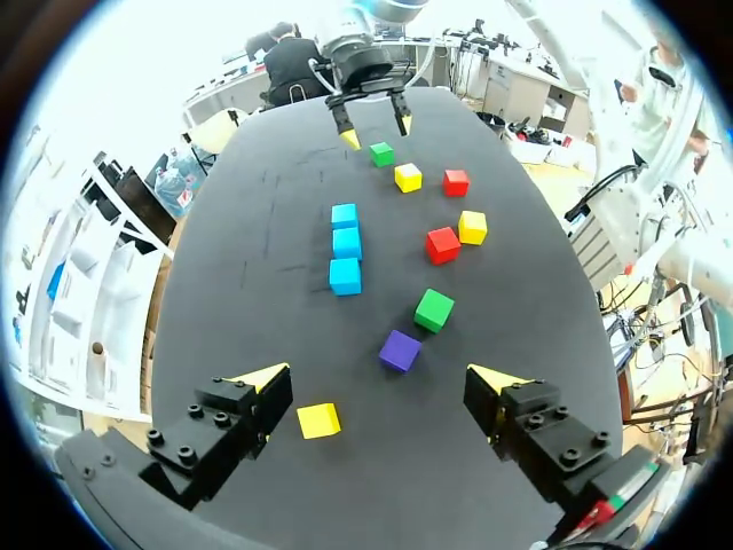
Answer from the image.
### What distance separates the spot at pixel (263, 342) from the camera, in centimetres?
about 25.3 centimetres

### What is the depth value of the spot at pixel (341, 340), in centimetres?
about 25.2 centimetres

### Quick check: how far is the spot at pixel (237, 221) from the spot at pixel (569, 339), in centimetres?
about 52.3 centimetres

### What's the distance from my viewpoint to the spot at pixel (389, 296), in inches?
about 10.7 inches

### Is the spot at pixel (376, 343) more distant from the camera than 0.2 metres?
yes

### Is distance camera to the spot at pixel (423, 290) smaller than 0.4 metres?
yes

